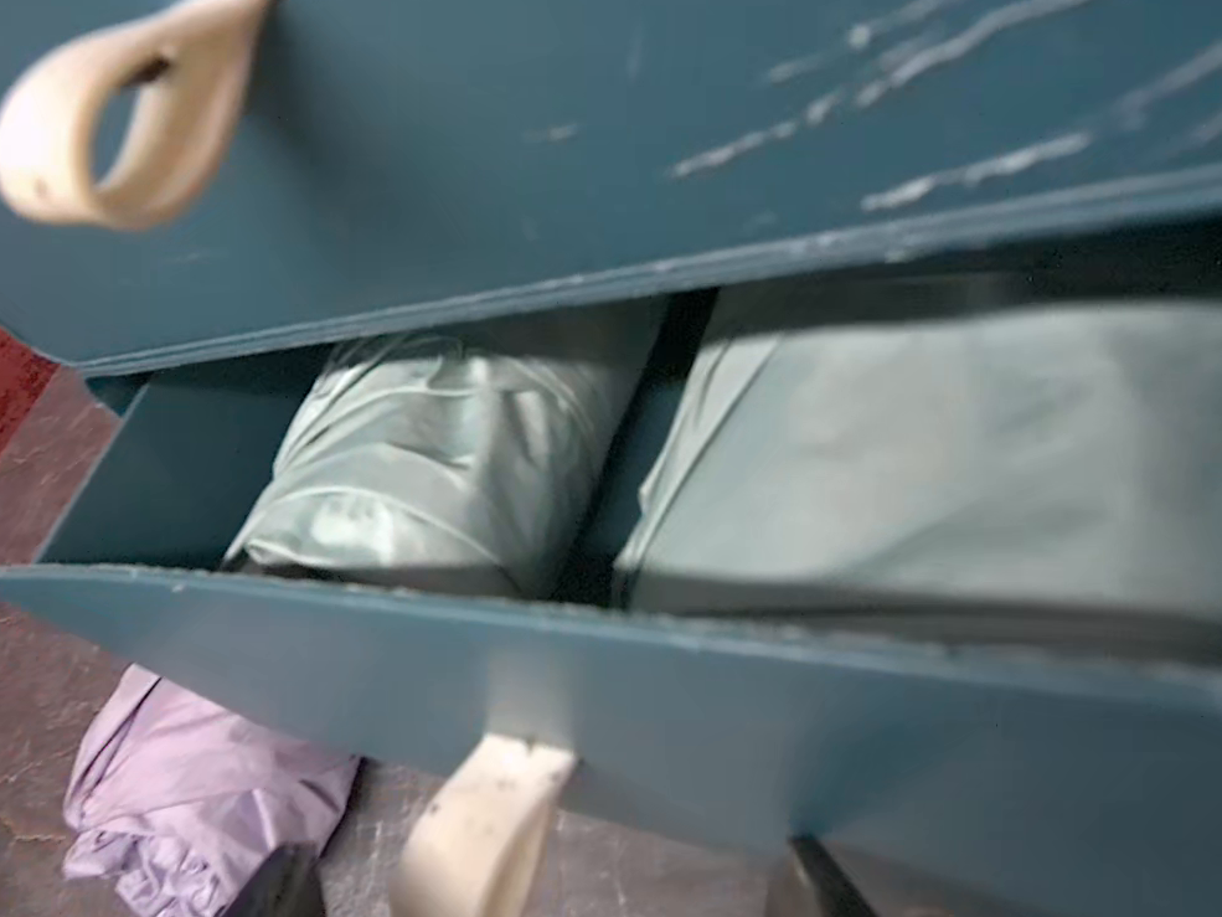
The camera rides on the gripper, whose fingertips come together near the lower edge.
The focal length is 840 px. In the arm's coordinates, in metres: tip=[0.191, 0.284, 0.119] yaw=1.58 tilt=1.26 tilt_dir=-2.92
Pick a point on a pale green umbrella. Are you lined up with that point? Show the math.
Pale green umbrella: at (439, 462)
Where the gripper would land if lowered straight down: (537, 893)
Gap right in the image ~ -0.010 m
Gap up in the image ~ 0.054 m
Image right, in the arm's axes = (cos(yaw), sin(yaw)) = (cos(1.58), sin(1.58)) = (-0.009, 1.000)
Image up, in the arm's axes = (-sin(yaw), cos(yaw)) = (-1.000, -0.009)
Move = gap right * image right + gap up * image up = -0.010 * (-0.009, 1.000) + 0.054 * (-1.000, -0.009) = (-0.054, -0.010) m
New position = tip + move = (0.191, 0.284) + (-0.054, -0.010) = (0.137, 0.274) m
Length of the move = sqrt((-0.054)**2 + (-0.010)**2) = 0.055 m
Lined up (within 0.02 m)? 0.055 >= 0.02, so no
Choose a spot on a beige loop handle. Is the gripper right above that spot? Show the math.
Beige loop handle: at (478, 850)
Where the gripper would land if lowered straight down: (537, 893)
Gap right in the image ~ -0.005 m
Gap up in the image ~ 0.003 m
Image right, in the arm's axes = (cos(yaw), sin(yaw)) = (cos(1.58), sin(1.58)) = (-0.009, 1.000)
Image up, in the arm's axes = (-sin(yaw), cos(yaw)) = (-1.000, -0.009)
Move = gap right * image right + gap up * image up = -0.005 * (-0.009, 1.000) + 0.003 * (-1.000, -0.009) = (-0.003, -0.005) m
New position = tip + move = (0.191, 0.284) + (-0.003, -0.005) = (0.188, 0.279) m
Length of the move = sqrt((-0.003)**2 + (-0.005)**2) = 0.006 m
Lined up (within 0.02 m)? 0.006 < 0.02, so yes
